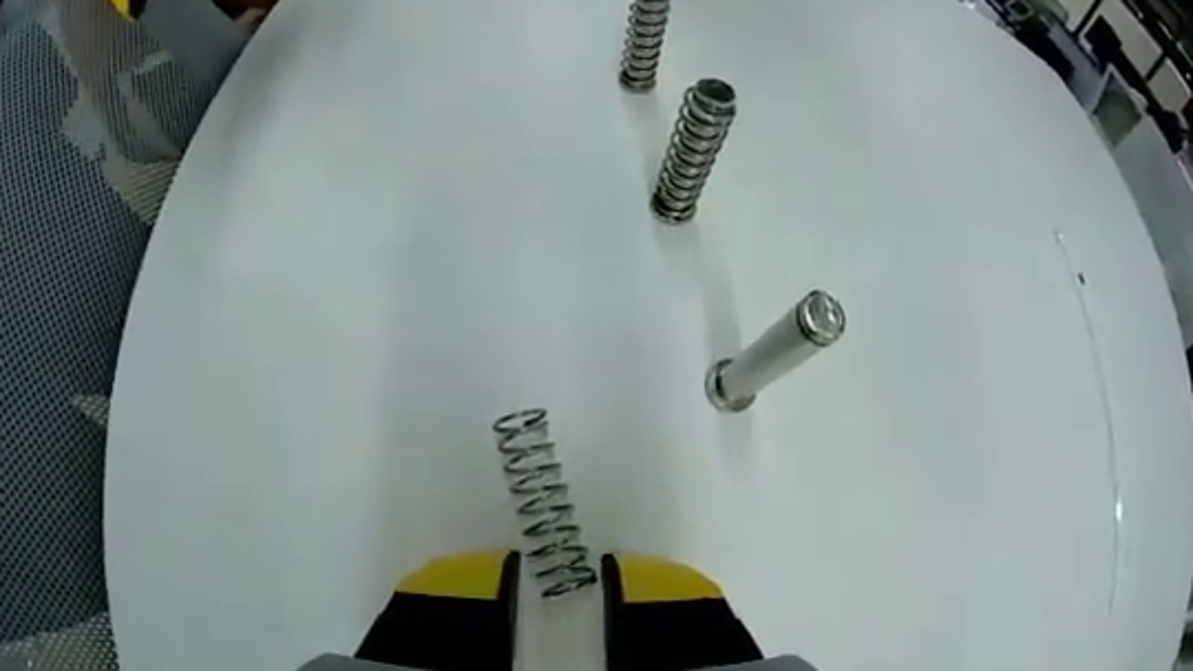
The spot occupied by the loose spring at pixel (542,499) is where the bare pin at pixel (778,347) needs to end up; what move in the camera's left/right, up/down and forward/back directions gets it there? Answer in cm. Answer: 5.4 cm left, 4.3 cm down, 3.1 cm forward.
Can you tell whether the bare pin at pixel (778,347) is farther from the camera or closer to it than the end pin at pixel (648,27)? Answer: Closer.
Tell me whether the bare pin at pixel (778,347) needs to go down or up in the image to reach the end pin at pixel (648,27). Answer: Up.
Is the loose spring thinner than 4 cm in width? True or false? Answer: True.
